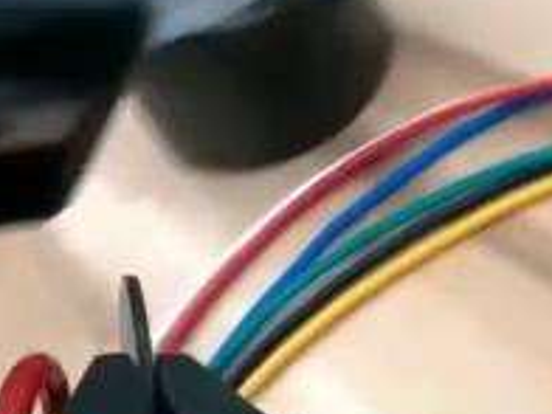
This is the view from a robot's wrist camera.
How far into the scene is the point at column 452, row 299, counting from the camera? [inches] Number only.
11.8

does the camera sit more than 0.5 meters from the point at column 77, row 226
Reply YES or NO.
NO

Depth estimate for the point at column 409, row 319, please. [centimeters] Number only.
30.1

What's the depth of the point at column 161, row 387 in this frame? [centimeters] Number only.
9.2

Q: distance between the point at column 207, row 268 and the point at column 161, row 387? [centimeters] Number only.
25.4

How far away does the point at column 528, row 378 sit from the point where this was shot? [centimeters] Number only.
27.5

